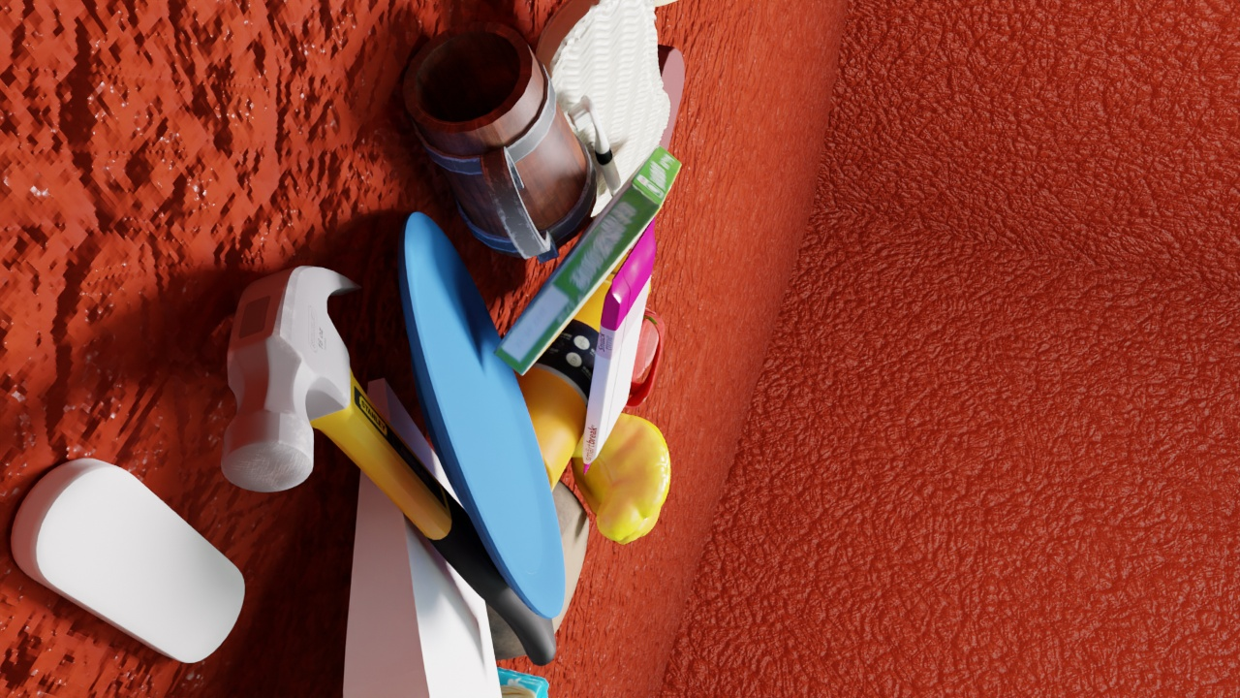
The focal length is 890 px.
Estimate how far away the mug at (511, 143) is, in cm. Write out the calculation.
Opposite edges: (443, 35), (557, 255)
Real size ≈ 13.0 cm
Size in pixels = √((557 − 443)² + (255 − 35)²) = 248 px
Depth = focal length × real size ÷ size in pixels = 890 × 13.0 ÷ 248 = 46.7 cm
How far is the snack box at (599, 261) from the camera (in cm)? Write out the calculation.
Opposite edges: (675, 158), (507, 364)
Real size ≈ 17.1 cm
Size in pixels = √((675 − 507)² + (364 − 158)²) = 266 px
Depth = focal length × real size ÷ size in pixels = 890 × 17.1 ÷ 266 = 57.2 cm
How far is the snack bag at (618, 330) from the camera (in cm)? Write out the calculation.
Opposite edges: (635, 243), (595, 459)
Real size ≈ 15.0 cm
Size in pixels = √((635 − 595)² + (459 − 243)²) = 220 px
Depth = focal length × real size ÷ size in pixels = 890 × 15.0 ÷ 220 = 60.7 cm
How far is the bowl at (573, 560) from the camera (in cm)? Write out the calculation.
Opposite edges: (584, 507), (498, 659)
Real size ≈ 14.4 cm
Size in pixels = √((584 − 498)² + (659 − 507)²) = 175 px
Depth = focal length × real size ÷ size in pixels = 890 × 14.4 ÷ 175 = 73.2 cm
